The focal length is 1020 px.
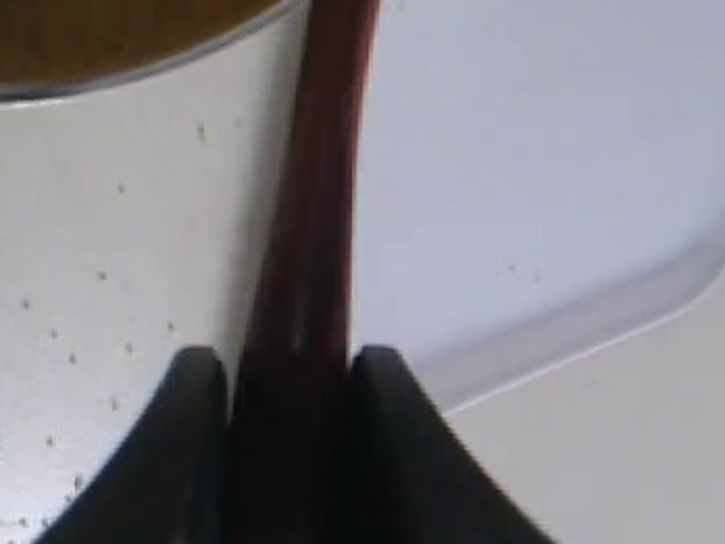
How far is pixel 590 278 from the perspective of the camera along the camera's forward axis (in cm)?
41.8

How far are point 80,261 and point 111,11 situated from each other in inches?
4.34

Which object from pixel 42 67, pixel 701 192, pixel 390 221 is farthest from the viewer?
pixel 701 192

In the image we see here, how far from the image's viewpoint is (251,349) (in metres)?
0.11

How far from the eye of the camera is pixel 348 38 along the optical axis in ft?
0.33

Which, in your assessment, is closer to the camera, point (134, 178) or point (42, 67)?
point (42, 67)

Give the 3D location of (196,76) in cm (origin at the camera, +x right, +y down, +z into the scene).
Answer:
(-3.8, -4.5, 23.0)

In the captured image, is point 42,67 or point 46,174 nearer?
point 42,67

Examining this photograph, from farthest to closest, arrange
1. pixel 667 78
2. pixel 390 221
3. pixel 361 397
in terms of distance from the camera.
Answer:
1. pixel 667 78
2. pixel 390 221
3. pixel 361 397

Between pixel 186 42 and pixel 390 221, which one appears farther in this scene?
pixel 390 221

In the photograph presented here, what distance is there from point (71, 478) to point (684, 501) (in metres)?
0.50

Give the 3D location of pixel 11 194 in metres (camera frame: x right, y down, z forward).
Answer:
(-0.076, -0.016, 0.218)

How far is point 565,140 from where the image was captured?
0.34 metres

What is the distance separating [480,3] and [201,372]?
190 millimetres

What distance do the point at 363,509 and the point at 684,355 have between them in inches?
18.41

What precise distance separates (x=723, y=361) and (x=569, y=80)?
30.5 cm

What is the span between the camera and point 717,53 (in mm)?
372

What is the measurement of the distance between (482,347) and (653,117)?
0.10 m

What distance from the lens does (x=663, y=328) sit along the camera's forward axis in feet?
1.64

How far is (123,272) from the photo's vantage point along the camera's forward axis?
254 mm

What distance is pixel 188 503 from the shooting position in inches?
3.34

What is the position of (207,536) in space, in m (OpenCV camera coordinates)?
(-0.013, 0.022, 0.089)

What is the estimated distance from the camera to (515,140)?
325mm
